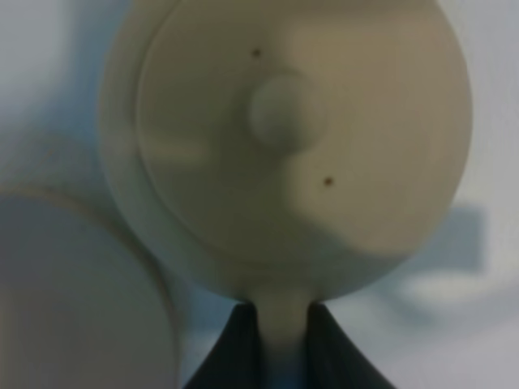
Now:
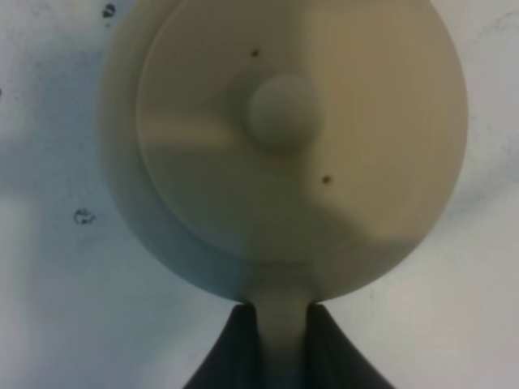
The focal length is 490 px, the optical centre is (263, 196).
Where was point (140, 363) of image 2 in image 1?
out of view
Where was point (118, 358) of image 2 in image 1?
out of view
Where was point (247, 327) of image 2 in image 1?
on the gripper
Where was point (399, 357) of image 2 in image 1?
out of view
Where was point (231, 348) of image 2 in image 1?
on the gripper
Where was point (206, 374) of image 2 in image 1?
on the gripper
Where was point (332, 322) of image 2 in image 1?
on the gripper
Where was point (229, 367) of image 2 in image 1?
on the gripper
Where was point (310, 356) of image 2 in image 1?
on the gripper
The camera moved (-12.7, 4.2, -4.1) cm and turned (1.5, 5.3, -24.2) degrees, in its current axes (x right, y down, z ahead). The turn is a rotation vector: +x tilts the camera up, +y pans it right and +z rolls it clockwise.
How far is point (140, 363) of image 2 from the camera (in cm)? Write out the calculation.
Match in image 1: out of view, so can't triangulate
Depth: about 21.1 cm
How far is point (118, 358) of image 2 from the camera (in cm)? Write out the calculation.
Match in image 1: out of view, so can't triangulate
Depth: about 21.1 cm
